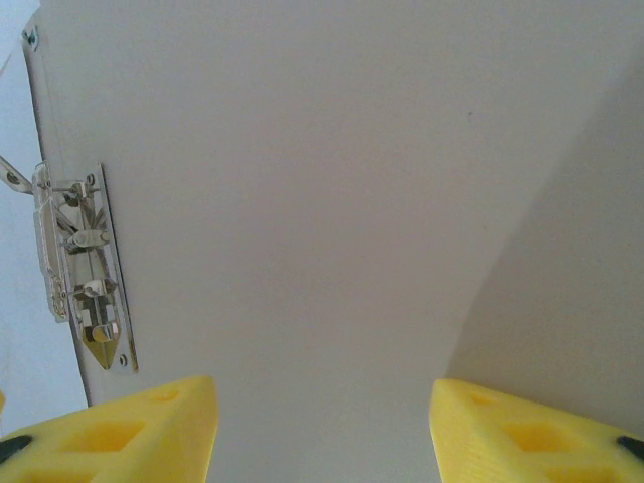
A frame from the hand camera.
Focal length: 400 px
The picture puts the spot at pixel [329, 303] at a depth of 11.2 centimeters.
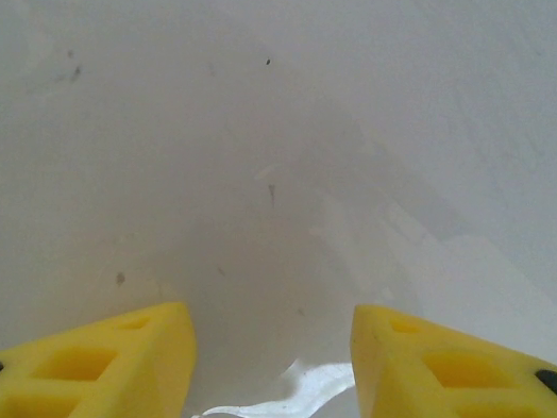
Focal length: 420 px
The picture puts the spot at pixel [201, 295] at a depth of 8.9 centimeters.
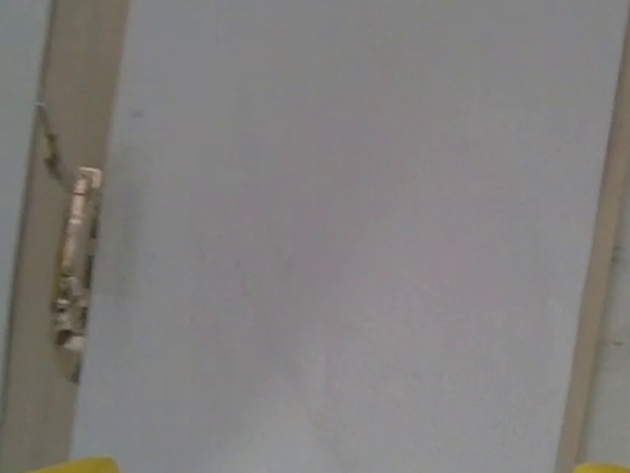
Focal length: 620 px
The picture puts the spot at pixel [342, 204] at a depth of 24.7 centimeters.
